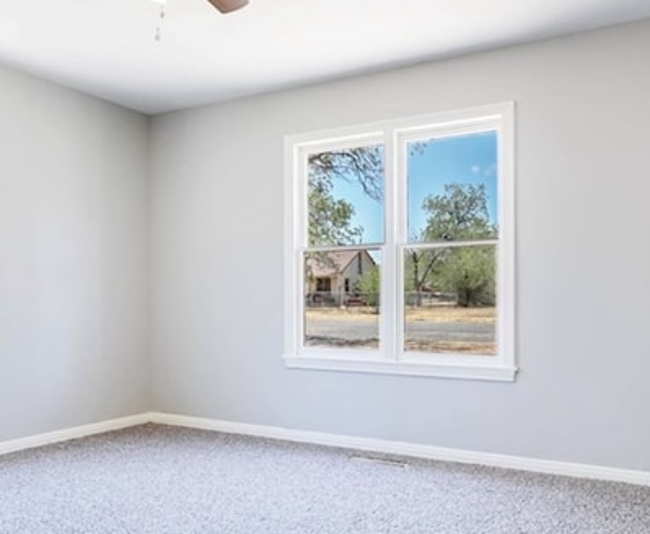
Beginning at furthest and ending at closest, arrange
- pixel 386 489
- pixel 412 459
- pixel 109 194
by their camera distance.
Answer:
pixel 109 194 → pixel 412 459 → pixel 386 489

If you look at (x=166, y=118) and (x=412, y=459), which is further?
(x=166, y=118)

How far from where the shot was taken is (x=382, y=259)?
4.75m

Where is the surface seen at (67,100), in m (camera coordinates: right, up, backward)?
(-2.00, 1.30, -4.85)

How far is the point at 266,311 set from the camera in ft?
16.6

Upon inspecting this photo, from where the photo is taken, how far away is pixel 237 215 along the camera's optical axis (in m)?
5.21

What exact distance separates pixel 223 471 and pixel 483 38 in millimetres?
3142

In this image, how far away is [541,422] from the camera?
4155 mm

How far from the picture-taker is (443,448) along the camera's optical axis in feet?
14.4

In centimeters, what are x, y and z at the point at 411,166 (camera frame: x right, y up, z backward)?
(60, 71, -472)

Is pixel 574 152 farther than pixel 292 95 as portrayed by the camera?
No

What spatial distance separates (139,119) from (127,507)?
3.52 meters

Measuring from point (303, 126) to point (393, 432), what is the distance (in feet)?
7.79

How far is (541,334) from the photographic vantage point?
419cm

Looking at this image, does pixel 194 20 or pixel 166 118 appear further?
pixel 166 118

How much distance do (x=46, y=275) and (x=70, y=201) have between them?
24.8 inches

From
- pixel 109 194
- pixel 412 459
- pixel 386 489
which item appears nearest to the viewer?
pixel 386 489

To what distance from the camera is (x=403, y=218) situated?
4699mm

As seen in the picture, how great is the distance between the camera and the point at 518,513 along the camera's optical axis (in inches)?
130

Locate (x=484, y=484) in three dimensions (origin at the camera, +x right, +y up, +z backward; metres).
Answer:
(0.91, -1.26, -3.80)

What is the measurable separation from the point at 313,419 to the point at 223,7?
3.02 meters

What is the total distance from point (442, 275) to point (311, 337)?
1.11m

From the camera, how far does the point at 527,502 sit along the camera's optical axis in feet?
11.5
